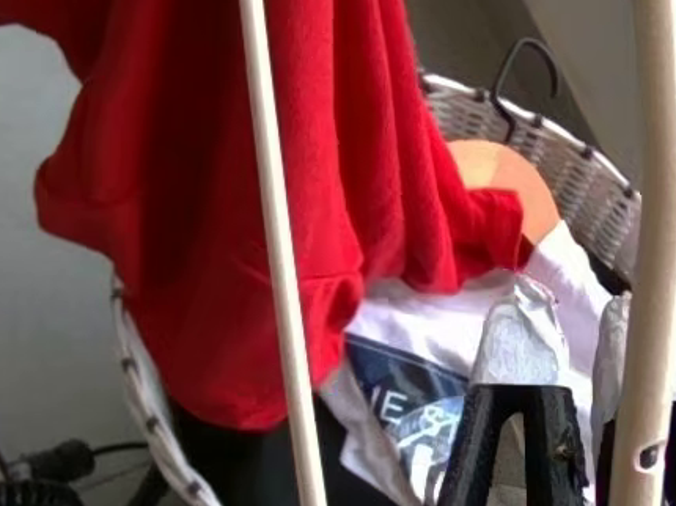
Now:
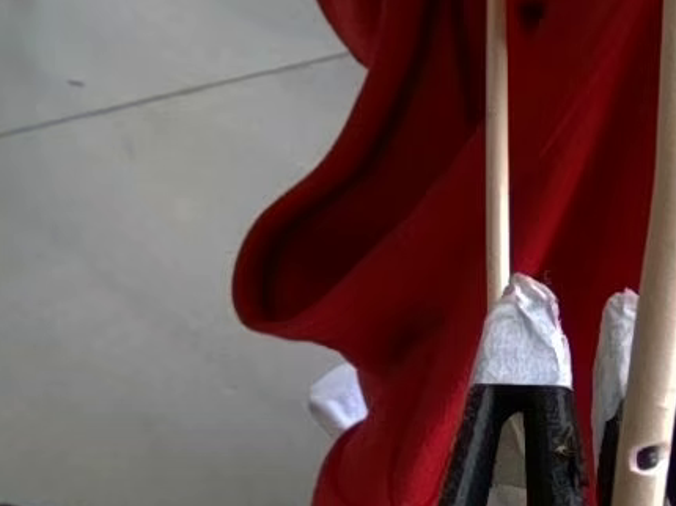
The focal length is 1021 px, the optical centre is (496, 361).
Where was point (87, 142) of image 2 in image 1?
out of view
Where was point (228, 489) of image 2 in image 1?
out of view
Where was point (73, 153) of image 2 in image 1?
out of view
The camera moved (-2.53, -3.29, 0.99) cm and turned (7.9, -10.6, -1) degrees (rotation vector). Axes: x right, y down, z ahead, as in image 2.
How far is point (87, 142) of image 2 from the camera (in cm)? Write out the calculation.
In image 1: out of view, so can't triangulate
Depth ≈ 105.2 cm
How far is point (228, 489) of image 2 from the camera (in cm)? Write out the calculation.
In image 1: out of view, so can't triangulate
Depth ≈ 92.3 cm
